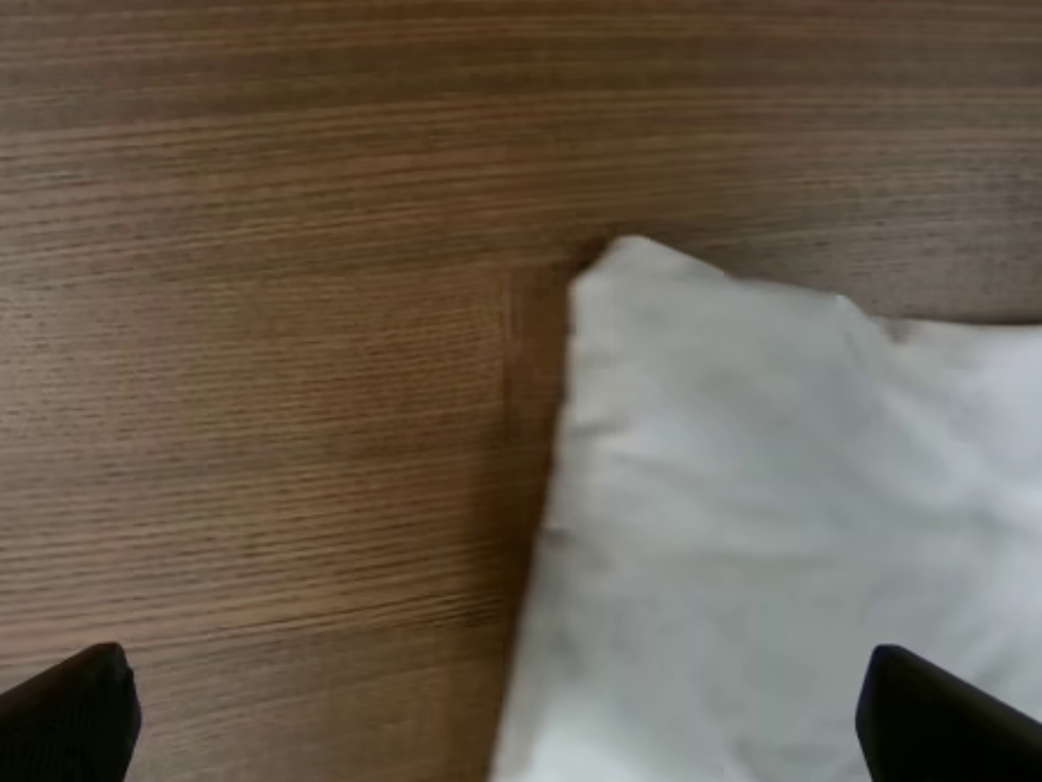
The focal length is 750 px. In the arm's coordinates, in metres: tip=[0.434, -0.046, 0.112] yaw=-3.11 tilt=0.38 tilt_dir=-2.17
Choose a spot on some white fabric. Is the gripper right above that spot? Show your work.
White fabric: at (854, 480)
Where the gripper would land: (404, 470)
Gap right in the image ~ 0.144 m
Gap up in the image ~ -0.008 m
Image right, in the arm's axes = (cos(yaw), sin(yaw)) = (cos(-3.11), sin(-3.11)) = (-1.000, -0.032)
Image up, in the arm's axes = (-sin(yaw), cos(yaw)) = (0.032, -1.000)
Move = gap right * image right + gap up * image up = 0.144 * (-1.000, -0.032) + (-0.008) * (0.032, -1.000) = (-0.144, 0.003) m
Goal = tip + move = (0.434, -0.046) + (-0.144, 0.003) = (0.290, -0.043) m
Length of the move = sqrt((-0.144)**2 + 0.003**2) = 0.144 m
Lined up (within 0.02 m)? 0.144 >= 0.02, so no
